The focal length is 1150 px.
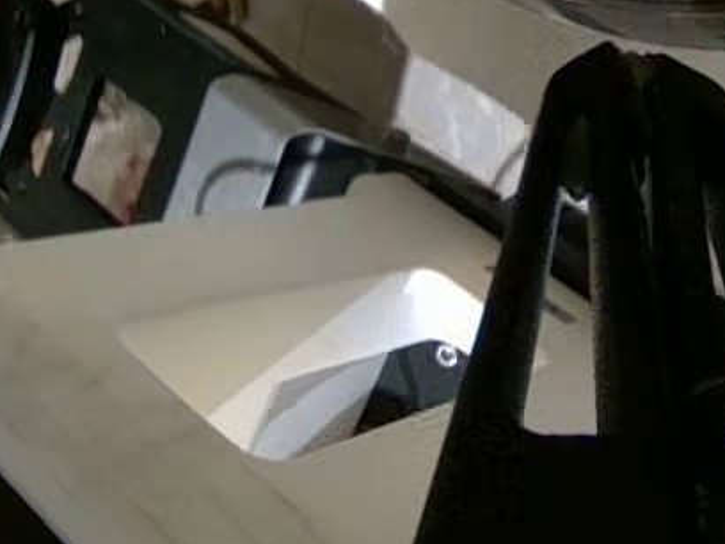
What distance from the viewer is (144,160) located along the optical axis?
0.517 meters

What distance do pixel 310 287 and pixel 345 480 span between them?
0.271ft

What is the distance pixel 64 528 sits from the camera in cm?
23.0

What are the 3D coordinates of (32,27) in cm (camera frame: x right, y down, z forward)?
(-14.6, -11.1, 53.2)

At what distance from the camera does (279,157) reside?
0.458 meters

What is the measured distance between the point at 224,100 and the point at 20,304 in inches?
8.12

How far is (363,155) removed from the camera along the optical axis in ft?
1.491

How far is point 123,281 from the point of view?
31.0cm

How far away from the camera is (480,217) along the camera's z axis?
1.451 ft

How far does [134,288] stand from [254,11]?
225 mm

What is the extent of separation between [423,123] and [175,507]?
0.243 m

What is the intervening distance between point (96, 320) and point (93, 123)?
263 millimetres

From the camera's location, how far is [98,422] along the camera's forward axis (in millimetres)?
259

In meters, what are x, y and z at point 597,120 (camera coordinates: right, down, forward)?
(0.022, -0.014, 0.105)

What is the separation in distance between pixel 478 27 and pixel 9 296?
0.205m

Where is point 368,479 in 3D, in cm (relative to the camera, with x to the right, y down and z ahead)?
(0.3, 4.8, 27.9)

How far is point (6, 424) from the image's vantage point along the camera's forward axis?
24.9 centimetres

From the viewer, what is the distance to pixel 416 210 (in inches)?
16.55
